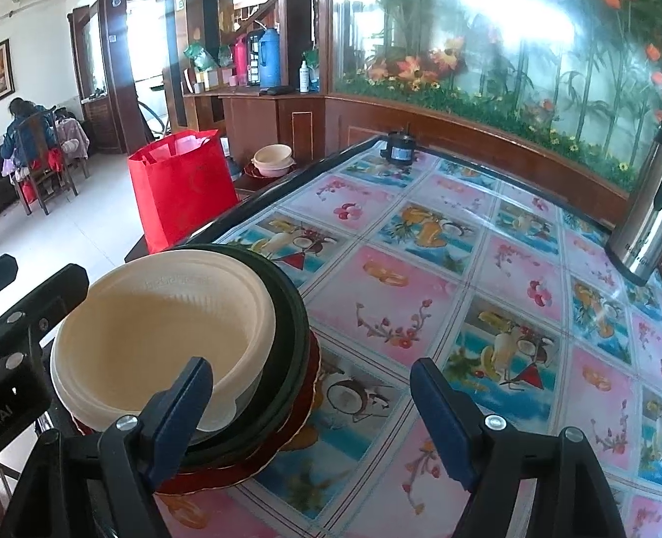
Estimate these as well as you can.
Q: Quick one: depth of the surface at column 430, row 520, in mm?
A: 147mm
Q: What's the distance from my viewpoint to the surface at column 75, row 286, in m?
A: 0.093m
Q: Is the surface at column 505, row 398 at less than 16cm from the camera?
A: No
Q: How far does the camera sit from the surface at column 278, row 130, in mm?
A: 1404mm
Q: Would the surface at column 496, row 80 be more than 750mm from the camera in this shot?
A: Yes
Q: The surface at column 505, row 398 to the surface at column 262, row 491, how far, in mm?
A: 212mm
